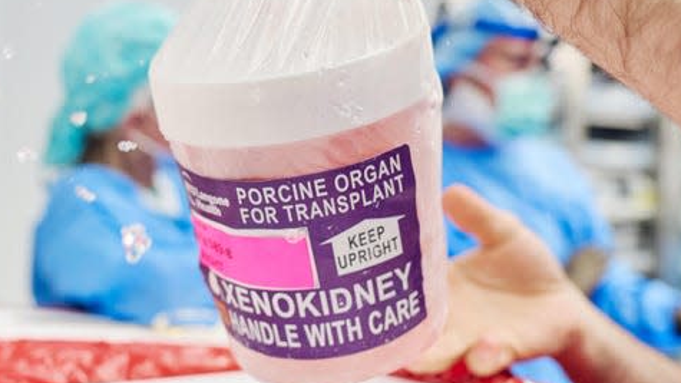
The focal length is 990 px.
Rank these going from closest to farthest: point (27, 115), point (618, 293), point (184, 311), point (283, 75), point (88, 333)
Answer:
point (283, 75) → point (88, 333) → point (184, 311) → point (618, 293) → point (27, 115)

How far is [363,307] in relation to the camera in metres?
0.61

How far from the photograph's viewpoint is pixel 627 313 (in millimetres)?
2366

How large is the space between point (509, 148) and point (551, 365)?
80 cm

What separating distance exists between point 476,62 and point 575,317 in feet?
5.18

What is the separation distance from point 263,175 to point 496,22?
6.34 feet

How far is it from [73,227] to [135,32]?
53 cm

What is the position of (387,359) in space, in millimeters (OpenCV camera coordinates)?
(30, 108, 634)

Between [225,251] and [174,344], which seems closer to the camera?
[225,251]

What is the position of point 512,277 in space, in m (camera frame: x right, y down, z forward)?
(0.18, 0.09, 1.01)

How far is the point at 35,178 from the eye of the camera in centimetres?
326

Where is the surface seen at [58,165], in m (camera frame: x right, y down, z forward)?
(-0.68, -0.06, 2.40)

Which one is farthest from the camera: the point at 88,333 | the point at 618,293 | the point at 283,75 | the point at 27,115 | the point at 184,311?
the point at 27,115

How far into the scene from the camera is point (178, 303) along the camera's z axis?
186cm

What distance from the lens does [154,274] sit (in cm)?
185

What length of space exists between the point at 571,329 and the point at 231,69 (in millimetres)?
566

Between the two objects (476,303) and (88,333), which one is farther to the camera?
(88,333)

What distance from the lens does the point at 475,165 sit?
2528mm

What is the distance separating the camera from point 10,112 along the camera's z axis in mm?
3262

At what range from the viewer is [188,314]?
1.78 m

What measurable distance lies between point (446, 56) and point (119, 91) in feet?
2.71

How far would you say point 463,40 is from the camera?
247 cm
